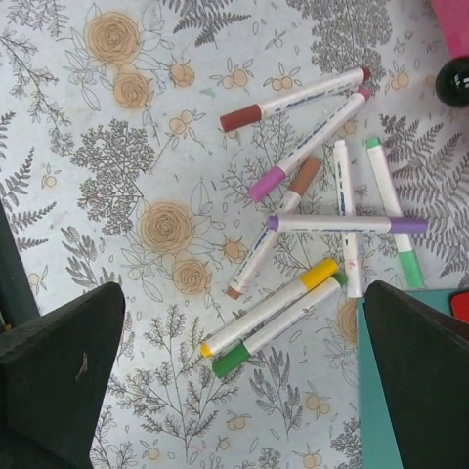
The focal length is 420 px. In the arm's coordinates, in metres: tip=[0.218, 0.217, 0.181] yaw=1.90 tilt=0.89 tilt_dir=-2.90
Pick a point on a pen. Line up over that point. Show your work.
Pen: pixel (350, 78)
Going straight down, the gripper lands at: (222, 266)
Error right in the picture: about 0.098 m
Error up in the picture: about 0.143 m
Picture right, in the arm's axes = (cos(yaw), sin(yaw)) = (cos(1.90), sin(1.90)) = (-0.323, 0.946)
Picture up, in the arm's axes = (-sin(yaw), cos(yaw)) = (-0.946, -0.323)
Move = error right * picture right + error up * picture up = 0.098 * (-0.323, 0.946) + 0.143 * (-0.946, -0.323) = (-0.167, 0.047) m
Target = tip + move = (0.218, 0.217) + (-0.167, 0.047) = (0.051, 0.264) m
Length of the move = sqrt((-0.167)^2 + 0.047^2) = 0.173 m
Lined up already (within 0.02 m)? 0.173 >= 0.02, so no
